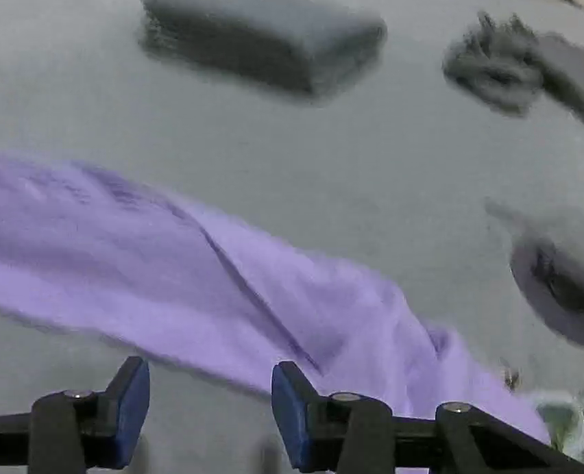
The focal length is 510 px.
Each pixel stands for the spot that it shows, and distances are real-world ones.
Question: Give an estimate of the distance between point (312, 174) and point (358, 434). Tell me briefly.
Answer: They're about 25 centimeters apart.

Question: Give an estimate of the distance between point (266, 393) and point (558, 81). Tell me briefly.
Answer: They're about 52 centimeters apart.

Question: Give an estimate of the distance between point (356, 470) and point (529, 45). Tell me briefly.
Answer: They're about 62 centimeters apart.

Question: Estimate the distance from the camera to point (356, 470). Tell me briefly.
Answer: I'd say 7 centimeters.

